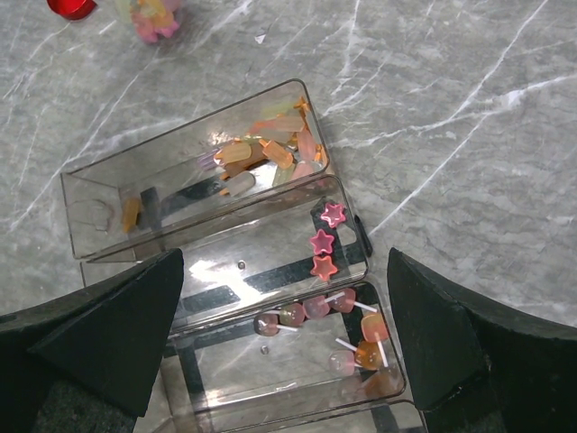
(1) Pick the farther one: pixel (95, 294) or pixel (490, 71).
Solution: pixel (490, 71)
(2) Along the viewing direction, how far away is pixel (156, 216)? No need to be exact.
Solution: 357 mm
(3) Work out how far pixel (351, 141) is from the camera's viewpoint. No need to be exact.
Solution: 316 mm
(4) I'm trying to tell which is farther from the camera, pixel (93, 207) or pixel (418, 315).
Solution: pixel (93, 207)
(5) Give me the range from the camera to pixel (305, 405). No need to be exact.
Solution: 285 mm
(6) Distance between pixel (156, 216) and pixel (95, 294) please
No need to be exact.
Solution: 278 mm
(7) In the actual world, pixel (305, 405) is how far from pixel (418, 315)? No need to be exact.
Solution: 217 mm
